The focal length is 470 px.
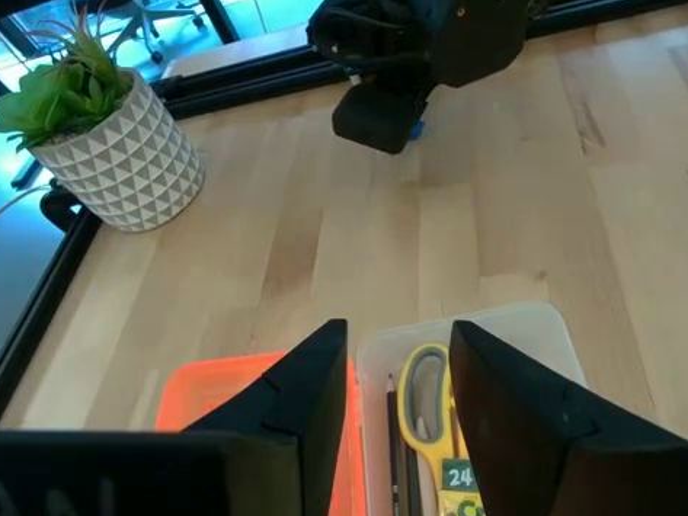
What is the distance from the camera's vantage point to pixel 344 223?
0.44 metres

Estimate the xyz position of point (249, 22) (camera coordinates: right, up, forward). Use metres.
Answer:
(-0.465, 1.162, 2.337)

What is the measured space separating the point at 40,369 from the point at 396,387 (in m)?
0.36

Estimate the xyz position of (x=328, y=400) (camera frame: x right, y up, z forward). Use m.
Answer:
(-0.003, -0.023, 0.077)

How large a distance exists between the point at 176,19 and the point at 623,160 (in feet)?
11.74

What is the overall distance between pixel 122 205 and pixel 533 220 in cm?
40.1

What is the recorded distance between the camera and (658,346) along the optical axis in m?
0.29

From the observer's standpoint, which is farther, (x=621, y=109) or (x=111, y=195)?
(x=111, y=195)

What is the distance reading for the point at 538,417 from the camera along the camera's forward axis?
63 millimetres

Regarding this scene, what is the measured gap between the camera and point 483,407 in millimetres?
84

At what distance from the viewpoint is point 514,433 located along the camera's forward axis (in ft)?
0.23

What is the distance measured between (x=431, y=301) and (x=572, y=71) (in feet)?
0.96

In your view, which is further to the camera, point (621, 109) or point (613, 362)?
point (621, 109)

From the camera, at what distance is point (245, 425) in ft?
0.20

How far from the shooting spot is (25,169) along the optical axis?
111.18 inches

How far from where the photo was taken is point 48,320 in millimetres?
494

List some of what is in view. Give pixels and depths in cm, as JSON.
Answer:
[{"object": "yellow-handled scissors", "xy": [425, 397], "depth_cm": 30.5}, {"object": "crayon box", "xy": [460, 490], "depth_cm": 23.6}]

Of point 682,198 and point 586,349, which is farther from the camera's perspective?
point 682,198
